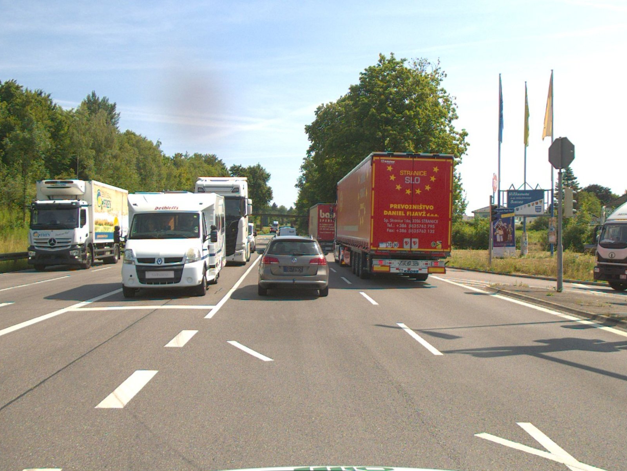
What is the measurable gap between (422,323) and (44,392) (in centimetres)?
710

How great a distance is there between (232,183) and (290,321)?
59.6ft

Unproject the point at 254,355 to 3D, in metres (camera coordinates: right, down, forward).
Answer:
(-0.76, 1.48, 8.23)

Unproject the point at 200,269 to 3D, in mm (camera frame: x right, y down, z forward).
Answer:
(-2701, 776, 15158)

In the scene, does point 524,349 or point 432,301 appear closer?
point 524,349

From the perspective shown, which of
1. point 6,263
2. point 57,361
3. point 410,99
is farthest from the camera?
point 410,99

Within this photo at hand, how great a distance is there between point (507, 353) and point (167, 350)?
4.60m

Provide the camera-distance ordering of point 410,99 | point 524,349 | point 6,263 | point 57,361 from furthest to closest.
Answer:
1. point 410,99
2. point 6,263
3. point 524,349
4. point 57,361

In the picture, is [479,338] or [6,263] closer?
[479,338]

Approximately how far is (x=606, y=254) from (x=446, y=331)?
1723 centimetres

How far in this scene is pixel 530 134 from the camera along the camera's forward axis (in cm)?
4359

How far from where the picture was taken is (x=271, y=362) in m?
7.79

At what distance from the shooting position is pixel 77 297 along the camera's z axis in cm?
1644

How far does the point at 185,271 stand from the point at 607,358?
31.2 feet

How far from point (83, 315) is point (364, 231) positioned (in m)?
11.2

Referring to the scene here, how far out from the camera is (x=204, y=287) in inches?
608

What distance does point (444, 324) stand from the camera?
11.5m

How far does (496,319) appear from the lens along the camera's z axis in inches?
485

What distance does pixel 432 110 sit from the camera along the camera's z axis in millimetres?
56992

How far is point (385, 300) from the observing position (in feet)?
51.1

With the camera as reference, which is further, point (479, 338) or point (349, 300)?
point (349, 300)

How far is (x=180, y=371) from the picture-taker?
723cm

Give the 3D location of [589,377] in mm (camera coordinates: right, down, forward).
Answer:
(3173, 1555, 7288)
